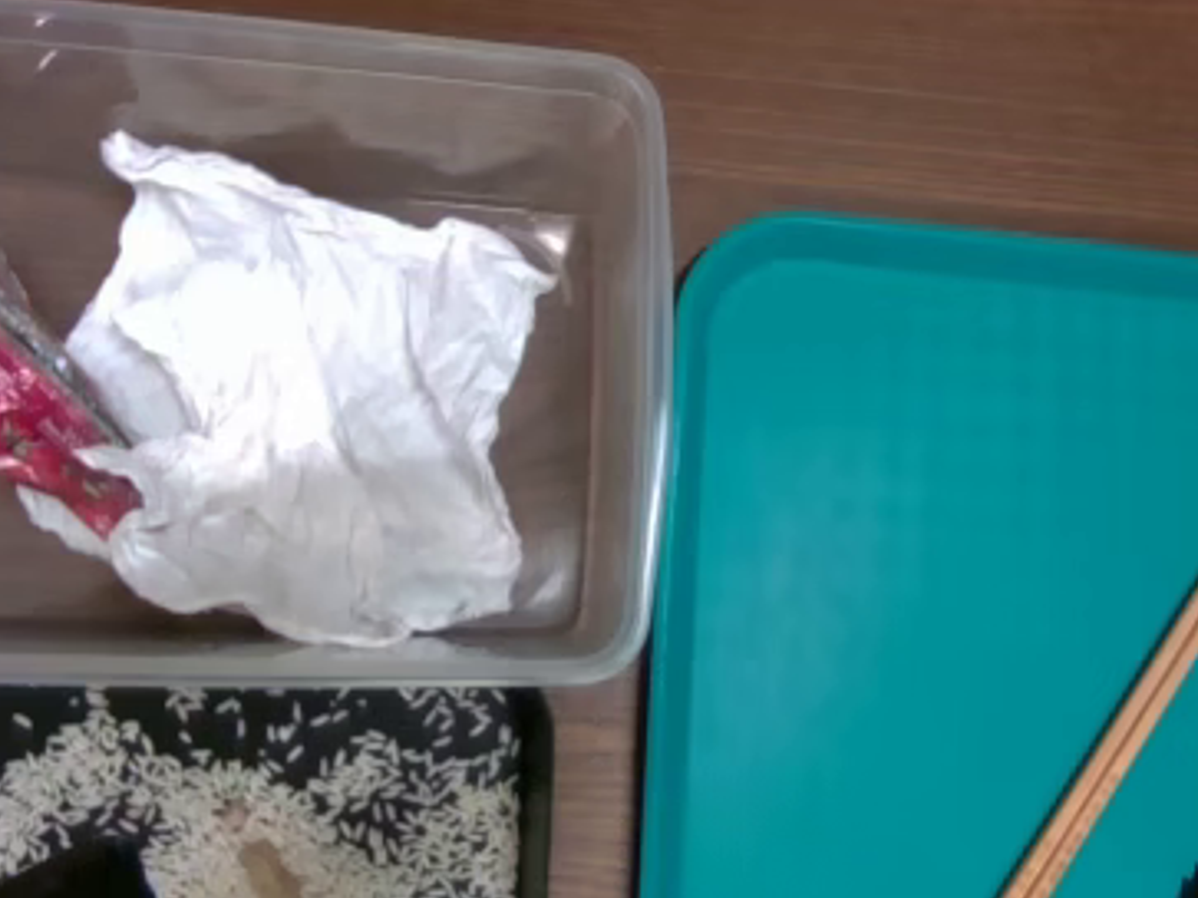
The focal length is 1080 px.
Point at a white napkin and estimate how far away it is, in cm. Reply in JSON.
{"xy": [295, 345], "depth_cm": 37.3}
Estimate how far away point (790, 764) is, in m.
0.401
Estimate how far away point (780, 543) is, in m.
0.410
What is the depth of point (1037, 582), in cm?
42.4
